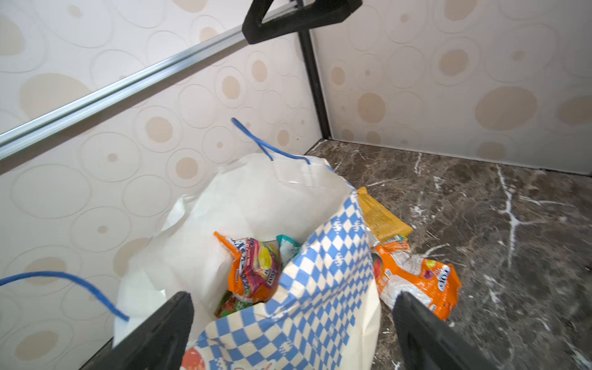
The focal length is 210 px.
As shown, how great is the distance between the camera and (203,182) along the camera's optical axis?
2.019 feet

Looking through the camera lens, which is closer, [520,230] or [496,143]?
[520,230]

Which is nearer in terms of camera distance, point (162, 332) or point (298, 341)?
point (162, 332)

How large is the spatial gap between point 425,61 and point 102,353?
3.473 ft

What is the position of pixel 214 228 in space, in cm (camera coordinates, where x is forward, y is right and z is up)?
(39.0, -14.9, -7.8)

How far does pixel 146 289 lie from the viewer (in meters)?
0.239

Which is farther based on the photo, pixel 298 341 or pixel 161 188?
pixel 161 188

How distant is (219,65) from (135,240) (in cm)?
48.5

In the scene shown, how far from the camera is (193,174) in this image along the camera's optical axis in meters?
0.591

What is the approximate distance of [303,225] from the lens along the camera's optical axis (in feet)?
1.325

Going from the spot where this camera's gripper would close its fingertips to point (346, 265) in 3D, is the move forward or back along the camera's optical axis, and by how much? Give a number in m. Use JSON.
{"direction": "forward", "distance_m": 0.134}

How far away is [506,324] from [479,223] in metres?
0.178

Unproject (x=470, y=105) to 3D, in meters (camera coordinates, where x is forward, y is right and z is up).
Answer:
(0.533, 0.457, 0.191)

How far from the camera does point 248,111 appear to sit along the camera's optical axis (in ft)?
2.163

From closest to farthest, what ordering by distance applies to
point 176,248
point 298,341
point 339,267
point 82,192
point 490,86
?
point 298,341 < point 339,267 < point 176,248 < point 82,192 < point 490,86

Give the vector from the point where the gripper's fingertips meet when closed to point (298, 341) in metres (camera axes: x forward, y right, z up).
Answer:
(0.092, 0.004, -0.083)

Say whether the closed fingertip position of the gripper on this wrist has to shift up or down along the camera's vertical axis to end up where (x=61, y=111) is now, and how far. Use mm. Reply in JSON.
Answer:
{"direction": "up", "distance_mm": 173}

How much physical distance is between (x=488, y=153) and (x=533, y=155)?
82 millimetres

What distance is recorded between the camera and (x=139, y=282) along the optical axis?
0.239 m

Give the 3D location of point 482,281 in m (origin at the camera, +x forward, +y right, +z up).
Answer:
(0.348, 0.319, -0.152)

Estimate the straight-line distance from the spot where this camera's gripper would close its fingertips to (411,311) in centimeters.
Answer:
4.9

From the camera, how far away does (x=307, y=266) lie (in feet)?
0.628

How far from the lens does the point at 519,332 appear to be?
29.1 cm

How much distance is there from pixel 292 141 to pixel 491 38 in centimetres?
59.0

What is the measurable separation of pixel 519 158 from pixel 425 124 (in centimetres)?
23.2

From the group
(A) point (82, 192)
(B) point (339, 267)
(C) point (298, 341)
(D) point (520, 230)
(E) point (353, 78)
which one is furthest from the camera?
(E) point (353, 78)

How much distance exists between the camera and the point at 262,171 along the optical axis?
36.5 cm
